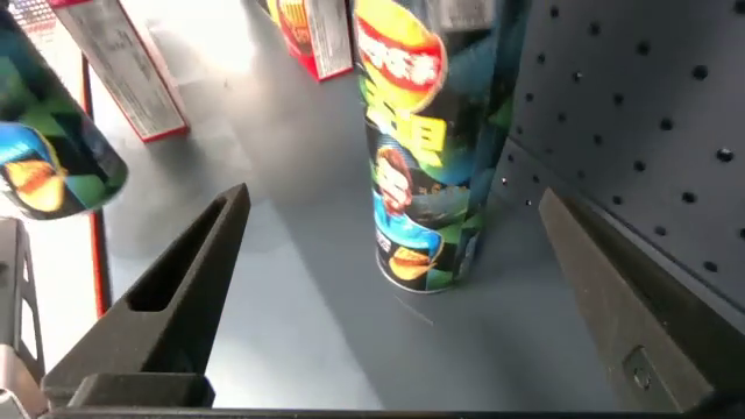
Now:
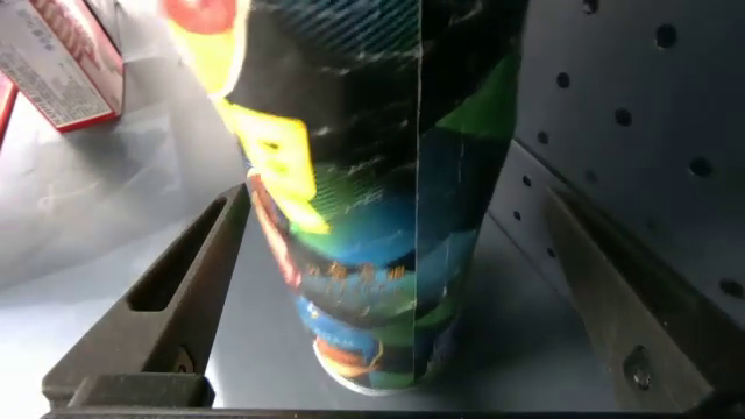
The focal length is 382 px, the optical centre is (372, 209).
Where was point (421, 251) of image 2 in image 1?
[474, 178]
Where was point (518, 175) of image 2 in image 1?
[507, 153]
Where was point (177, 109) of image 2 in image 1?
[236, 121]
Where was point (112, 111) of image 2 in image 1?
[185, 124]
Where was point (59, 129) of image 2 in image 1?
[144, 140]
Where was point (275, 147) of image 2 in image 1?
[425, 132]
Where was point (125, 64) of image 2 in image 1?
[178, 86]
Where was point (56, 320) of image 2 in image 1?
hidden
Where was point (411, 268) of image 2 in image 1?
[468, 187]
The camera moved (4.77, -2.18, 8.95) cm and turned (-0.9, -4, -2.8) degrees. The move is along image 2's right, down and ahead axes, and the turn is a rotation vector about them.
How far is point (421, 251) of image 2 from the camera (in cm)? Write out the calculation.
Same point in image 1: (474, 178)
Lens distortion: small
With the camera's turn undone = (474, 178) rotated by (0.9, 4, 2.8) degrees = (505, 177)
Disparity in x = 505 − 421 = 84 px
Pixels from centre = 505 − 372 = 133 px
Depth = (focal length × move right − pixels from centre × move ahead) / disparity = (382 × 4.77 − 133 × 8.95) / 84 = (1822.14 − 1190.35) / 84 = 631.79 / 84 = 7.5 cm
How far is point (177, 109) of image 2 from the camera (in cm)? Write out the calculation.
Same point in image 1: (236, 121)
Lens distortion: small
With the camera's turn undone = (236, 121) rotated by (0.9, 4, 2.8) degrees = (269, 111)
Disparity in x = 269 − 177 = 92 px
Pixels from centre = 269 − 372 = -103 px
Depth = (focal length × move right − pixels from centre × move ahead) / disparity = (382 × 4.77 − (-103) × 8.95) / 92 = (1822.14 − (-921.85)) / 92 = 2743.99 / 92 = 29.8 cm
